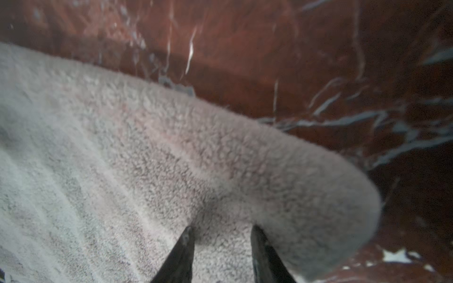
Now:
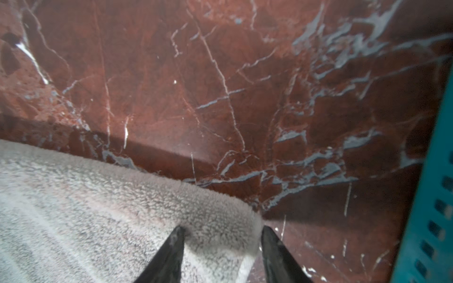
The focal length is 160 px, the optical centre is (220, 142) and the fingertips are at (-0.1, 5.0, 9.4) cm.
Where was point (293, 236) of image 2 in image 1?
[401, 208]
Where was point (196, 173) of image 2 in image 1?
[278, 111]
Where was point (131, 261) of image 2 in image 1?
[188, 207]
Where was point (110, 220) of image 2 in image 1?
[169, 155]
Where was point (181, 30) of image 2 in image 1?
out of view
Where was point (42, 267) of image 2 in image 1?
[90, 204]
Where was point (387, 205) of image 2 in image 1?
out of view
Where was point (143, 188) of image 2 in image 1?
[216, 118]
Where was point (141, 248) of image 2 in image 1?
[201, 194]
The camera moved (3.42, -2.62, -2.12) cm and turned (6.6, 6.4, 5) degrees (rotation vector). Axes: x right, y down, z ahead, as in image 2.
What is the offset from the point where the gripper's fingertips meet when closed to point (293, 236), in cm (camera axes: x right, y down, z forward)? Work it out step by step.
Match in image 1: (401, 208)
Lens distortion: small
With the camera's turn undone = (401, 208) rotated by (-6.6, -6.4, -5) degrees = (377, 207)
Shift in x = 377 - 293 = 84 px
Pixels from centre = 377 - 220 = 157 px
Depth = (focal length · move right - pixels from centre · move ahead) / shift = (160 · 3.42 - 157 · (-2.12)) / 84 = (547.2 - (-332.84)) / 84 = 880.04 / 84 = 10.5 cm
Right of the camera ≈ 4.8 cm
Down from the camera ≈ 5.8 cm
Offset = (right, down, depth) - fingertips = (4.8, 5.8, 10.5) - (-0.1, 5.0, 9.4) = (4.9, 0.8, 1.1) cm
Between the fingers? maybe
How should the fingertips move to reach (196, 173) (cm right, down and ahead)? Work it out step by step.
Match in image 1: (278, 111)
Lens distortion: small
With the camera's turn undone = (278, 111) rotated by (-6.6, -6.4, -5) degrees = (256, 127)
Shift in x = 256 - 196 = 60 px
Pixels from centre = 256 - 220 = 36 px
Depth = (focal length · move right - pixels from centre · move ahead) / shift = (160 · 3.42 - 36 · (-2.12)) / 60 = (547.2 - (-76.32)) / 60 = 623.52 / 60 = 10.4 cm
Right of the camera = (x - centre x) · depth / focal length = (196 - 220) · 10.4 / 160 = -1.6 cm
Down from the camera = (y - centre y) · depth / focal length = (173 - 142) · 10.4 / 160 = 2.0 cm
Offset = (right, down, depth) - fingertips = (-1.6, 2.0, 10.4) - (-0.1, 5.0, 9.4) = (-1.5, -3.0, 1.0) cm
Between the fingers? no
